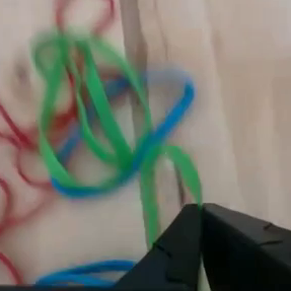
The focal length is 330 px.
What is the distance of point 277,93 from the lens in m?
0.157

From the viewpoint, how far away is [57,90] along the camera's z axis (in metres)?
0.158

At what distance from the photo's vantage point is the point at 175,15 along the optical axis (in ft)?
0.558

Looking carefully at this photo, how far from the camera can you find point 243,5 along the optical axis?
17.1 cm

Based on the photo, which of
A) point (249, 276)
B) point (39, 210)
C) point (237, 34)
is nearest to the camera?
point (249, 276)

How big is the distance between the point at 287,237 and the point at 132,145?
97 millimetres

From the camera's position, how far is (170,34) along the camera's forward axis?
0.167 m

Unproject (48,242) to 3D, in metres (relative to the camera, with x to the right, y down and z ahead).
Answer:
(-0.041, 0.041, 0.139)

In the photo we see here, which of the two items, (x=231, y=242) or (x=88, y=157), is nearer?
(x=231, y=242)

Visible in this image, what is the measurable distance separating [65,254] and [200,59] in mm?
110

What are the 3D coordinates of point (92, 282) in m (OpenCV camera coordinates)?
(-0.021, 0.056, 0.133)

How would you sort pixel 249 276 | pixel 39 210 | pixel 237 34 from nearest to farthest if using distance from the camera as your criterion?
1. pixel 249 276
2. pixel 39 210
3. pixel 237 34

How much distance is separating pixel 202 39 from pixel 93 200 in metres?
0.095

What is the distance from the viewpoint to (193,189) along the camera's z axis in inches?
5.70

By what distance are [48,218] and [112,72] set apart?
0.073m

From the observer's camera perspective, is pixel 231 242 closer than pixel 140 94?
Yes

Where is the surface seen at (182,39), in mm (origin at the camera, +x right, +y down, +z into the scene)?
(19, -53, 166)

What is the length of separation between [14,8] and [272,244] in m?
0.169

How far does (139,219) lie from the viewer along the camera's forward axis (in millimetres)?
141

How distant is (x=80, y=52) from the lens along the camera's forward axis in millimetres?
164

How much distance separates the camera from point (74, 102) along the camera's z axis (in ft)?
0.508

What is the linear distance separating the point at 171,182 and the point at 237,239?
8.0cm
